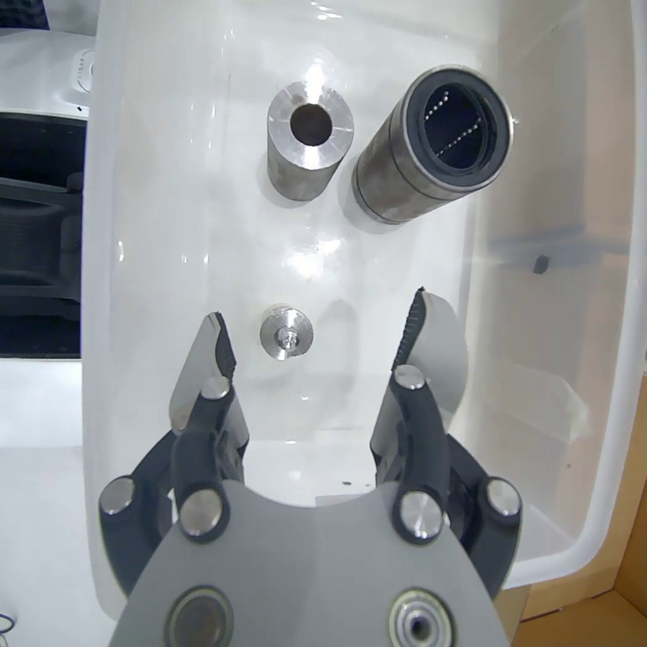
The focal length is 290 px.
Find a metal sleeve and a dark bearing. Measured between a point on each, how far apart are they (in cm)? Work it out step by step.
Metal sleeve: at (304, 147), depth ~ 12.5 cm
Dark bearing: at (432, 152), depth ~ 11.2 cm
Gap in the image plane ~ 5.2 cm
Depth gap = 12.5 - 11.2 = 1.3 cm
Distance = sqrt(gap in the image plane**2 + depth gap**2) = sqrt(5.2**2 + 1.3**2) = 5.4 cm
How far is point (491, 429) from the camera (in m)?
0.180
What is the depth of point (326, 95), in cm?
12.4
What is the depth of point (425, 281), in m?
0.195
